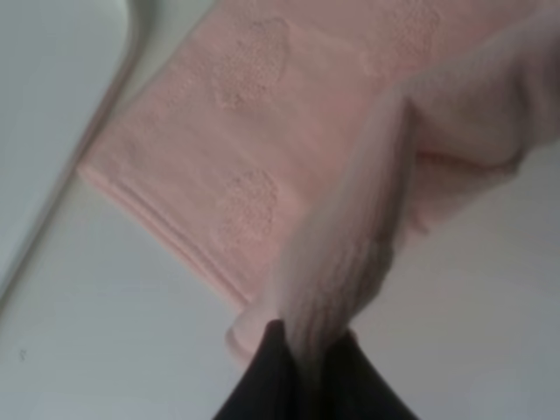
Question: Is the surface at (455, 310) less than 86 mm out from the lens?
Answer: Nope

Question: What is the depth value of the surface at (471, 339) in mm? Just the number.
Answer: 213

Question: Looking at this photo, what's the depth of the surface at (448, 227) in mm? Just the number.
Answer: 219

